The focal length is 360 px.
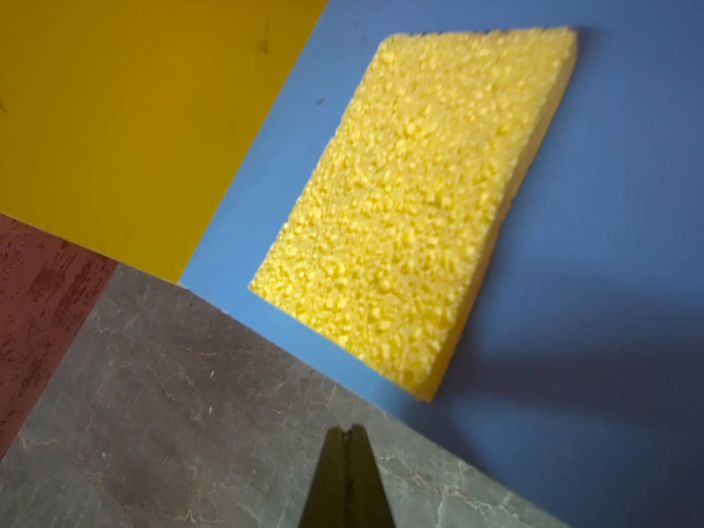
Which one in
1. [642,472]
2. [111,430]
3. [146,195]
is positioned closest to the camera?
[642,472]

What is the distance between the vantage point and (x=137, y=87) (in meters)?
0.142

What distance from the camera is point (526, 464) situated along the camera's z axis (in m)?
0.099

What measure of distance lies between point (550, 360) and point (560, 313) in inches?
0.51

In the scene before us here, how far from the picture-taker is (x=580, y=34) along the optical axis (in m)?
0.133

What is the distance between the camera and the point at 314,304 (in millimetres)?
126

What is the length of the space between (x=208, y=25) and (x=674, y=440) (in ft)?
0.699

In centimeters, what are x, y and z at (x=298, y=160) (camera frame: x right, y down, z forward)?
(-2.7, -4.9, 17.6)

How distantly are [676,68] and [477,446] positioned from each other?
4.98 inches

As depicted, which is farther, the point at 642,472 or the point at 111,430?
the point at 111,430

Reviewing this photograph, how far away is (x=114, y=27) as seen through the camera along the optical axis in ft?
0.425

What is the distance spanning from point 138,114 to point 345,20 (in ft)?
0.407

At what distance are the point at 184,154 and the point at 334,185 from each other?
0.268 ft

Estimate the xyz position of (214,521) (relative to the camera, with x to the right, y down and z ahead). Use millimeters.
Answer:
(-108, 187, 286)

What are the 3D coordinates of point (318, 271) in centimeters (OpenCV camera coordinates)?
(-1.2, 0.2, 12.9)

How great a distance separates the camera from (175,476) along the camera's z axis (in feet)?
1.033

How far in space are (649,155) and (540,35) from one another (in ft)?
0.168

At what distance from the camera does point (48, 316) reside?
472mm

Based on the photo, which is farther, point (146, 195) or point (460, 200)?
point (146, 195)

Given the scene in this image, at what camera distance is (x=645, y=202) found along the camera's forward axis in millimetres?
106

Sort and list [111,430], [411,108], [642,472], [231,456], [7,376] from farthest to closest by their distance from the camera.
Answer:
1. [7,376]
2. [111,430]
3. [231,456]
4. [411,108]
5. [642,472]

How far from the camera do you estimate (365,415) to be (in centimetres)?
26.6

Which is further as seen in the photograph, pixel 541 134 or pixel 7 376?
pixel 7 376
